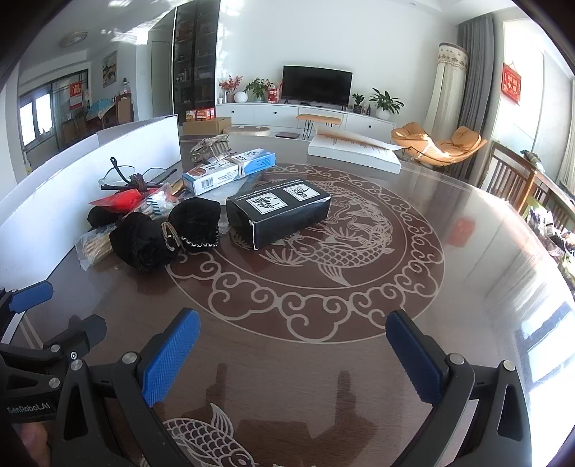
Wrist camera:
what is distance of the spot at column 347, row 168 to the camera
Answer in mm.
407 mm, roughly.

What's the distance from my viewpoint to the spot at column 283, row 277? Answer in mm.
Maybe 191 mm.

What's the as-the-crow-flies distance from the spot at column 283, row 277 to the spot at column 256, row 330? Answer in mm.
~56 mm

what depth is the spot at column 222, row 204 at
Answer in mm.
256 mm.

